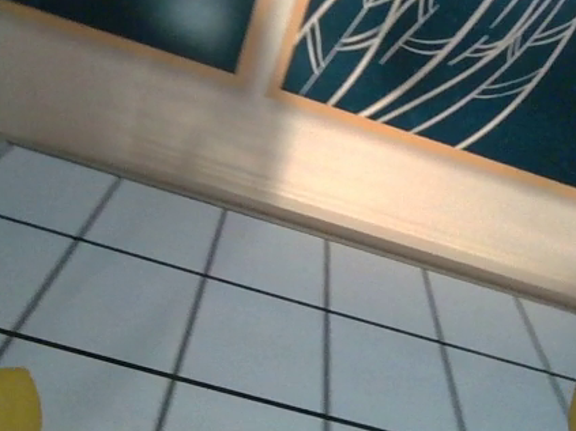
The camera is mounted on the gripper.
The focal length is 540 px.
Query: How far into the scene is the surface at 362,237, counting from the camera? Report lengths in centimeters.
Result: 54.0
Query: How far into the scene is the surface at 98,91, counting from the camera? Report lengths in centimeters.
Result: 48.9
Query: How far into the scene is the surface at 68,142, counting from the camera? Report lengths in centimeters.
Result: 51.4
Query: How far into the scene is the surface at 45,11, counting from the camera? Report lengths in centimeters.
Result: 45.6
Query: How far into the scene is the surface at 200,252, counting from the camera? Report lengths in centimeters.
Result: 44.6
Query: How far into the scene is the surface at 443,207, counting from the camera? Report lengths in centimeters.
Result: 53.0
